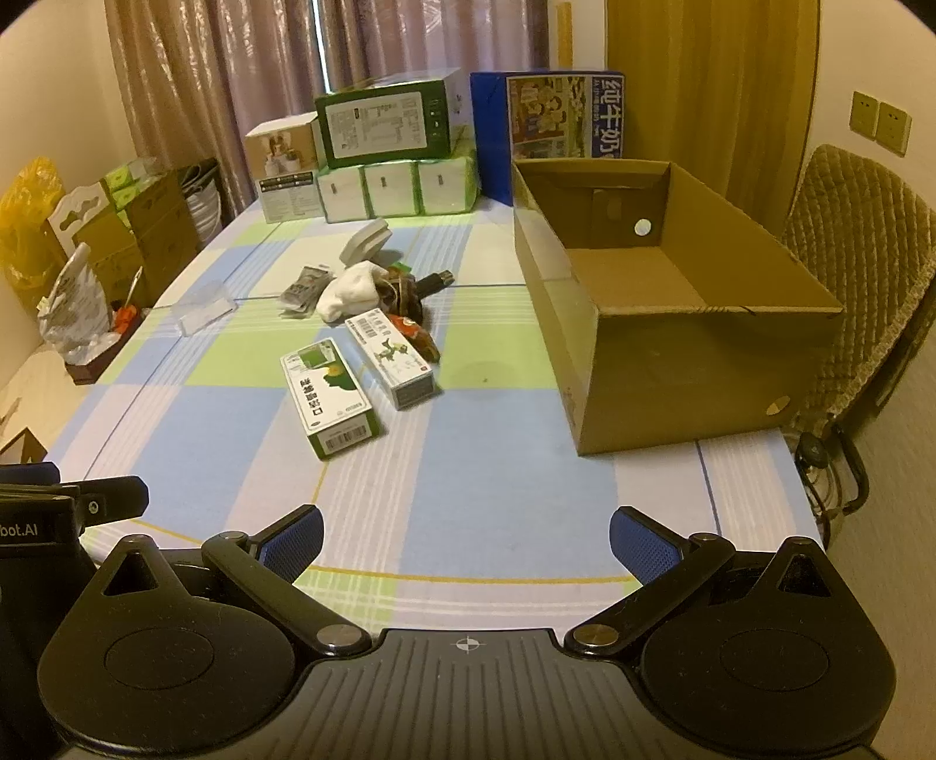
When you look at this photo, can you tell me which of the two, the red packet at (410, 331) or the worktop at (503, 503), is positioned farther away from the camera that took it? the red packet
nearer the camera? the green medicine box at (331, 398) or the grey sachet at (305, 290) the green medicine box
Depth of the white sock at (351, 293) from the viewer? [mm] 443 mm
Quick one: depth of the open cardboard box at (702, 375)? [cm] 26.8 cm
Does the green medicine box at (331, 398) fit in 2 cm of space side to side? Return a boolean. false
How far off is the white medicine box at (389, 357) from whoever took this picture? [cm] 38.1 cm
